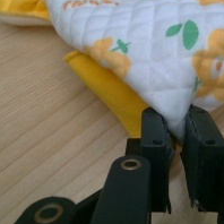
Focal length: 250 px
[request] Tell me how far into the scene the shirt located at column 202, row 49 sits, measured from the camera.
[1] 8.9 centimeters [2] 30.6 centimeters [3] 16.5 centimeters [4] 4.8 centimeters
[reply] [1] 8.9 centimeters
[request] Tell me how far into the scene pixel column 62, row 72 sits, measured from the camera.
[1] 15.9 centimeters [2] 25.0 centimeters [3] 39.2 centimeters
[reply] [1] 15.9 centimeters
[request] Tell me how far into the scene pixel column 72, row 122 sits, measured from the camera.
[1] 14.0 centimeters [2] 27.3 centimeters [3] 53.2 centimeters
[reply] [1] 14.0 centimeters
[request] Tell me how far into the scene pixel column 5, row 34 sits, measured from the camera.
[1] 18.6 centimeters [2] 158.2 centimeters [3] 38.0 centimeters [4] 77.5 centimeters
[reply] [1] 18.6 centimeters
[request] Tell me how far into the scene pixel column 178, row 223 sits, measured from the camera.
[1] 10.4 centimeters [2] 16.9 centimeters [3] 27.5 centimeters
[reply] [1] 10.4 centimeters
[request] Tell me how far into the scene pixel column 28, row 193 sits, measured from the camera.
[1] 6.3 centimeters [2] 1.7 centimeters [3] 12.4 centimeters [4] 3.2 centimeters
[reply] [3] 12.4 centimeters
